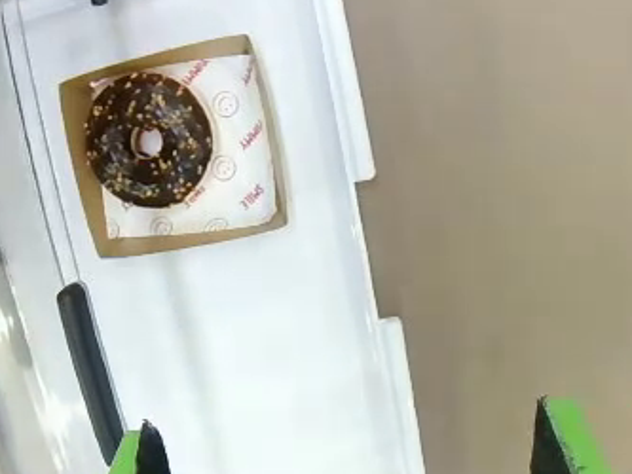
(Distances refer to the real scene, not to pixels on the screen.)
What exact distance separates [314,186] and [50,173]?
0.203 m

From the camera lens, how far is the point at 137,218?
0.486 metres

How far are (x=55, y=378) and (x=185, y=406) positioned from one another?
0.111 m

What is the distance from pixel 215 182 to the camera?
474 mm

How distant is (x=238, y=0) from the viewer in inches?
17.48

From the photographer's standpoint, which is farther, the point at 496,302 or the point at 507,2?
the point at 496,302

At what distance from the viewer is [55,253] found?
510 millimetres

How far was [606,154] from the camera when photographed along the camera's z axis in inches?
17.88

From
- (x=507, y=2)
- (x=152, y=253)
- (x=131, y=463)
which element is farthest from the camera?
(x=152, y=253)

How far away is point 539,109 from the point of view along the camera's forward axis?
45.2 cm

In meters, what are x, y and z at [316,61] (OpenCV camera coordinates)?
(0.000, -0.117, 0.450)

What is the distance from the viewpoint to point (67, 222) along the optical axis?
503 millimetres

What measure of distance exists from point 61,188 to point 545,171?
0.355 meters

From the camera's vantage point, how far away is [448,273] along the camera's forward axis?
1.589ft

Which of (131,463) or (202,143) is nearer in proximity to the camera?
(131,463)

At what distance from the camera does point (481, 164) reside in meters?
0.465

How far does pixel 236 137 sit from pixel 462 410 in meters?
0.264

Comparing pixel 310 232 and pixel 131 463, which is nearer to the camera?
pixel 131 463

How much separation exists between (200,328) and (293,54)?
21.3 centimetres

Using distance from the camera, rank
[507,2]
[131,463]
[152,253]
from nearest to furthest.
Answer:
[131,463] < [507,2] < [152,253]

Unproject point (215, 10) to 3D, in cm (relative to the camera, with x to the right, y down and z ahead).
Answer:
(-6.8, -15.4, 44.7)

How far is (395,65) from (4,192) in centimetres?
31.2

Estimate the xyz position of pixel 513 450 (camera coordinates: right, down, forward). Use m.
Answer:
(0.157, 0.168, 0.511)
